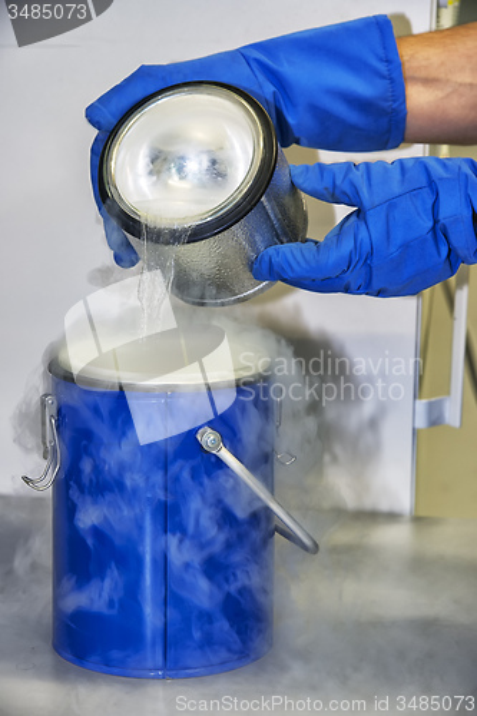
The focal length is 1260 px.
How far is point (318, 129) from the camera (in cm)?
111.8
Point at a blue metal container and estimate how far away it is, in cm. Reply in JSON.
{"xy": [161, 534], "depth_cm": 98.2}
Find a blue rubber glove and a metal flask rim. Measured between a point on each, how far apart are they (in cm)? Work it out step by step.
Blue rubber glove: pixel (290, 90), depth: about 109.5 cm
Metal flask rim: pixel (206, 224), depth: about 89.9 cm
Gap in the image plane: about 15.2 cm
Depth gap = 109.5 - 89.9 = 19.6 cm
Straight-line distance = sqrt(gap in the image plane^2 + depth gap^2) = sqrt(15.2^2 + 19.6^2) = 24.8 cm
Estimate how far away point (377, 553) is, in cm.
122.8
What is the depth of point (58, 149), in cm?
125.9
